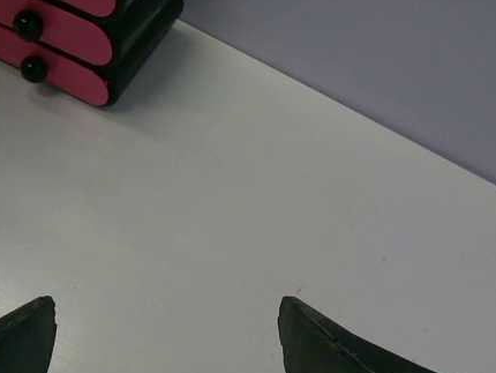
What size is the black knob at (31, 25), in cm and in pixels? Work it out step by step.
Real span ≈ 2.9 cm
Endpoints: (13, 25), (43, 25)
Span in the image = 43 − 13 = 30 px
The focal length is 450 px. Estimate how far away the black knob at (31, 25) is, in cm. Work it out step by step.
Distance = focal length × real span / span in the image = 450 × 2.9 / 30 = 43.5 cm
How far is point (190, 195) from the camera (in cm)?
51.9
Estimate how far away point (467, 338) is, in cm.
49.4
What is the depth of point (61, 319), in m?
0.434
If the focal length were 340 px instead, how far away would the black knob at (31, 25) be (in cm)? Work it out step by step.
Distance = focal length × real span / span in the image = 340 × 2.9 / 30 = 32.9 cm
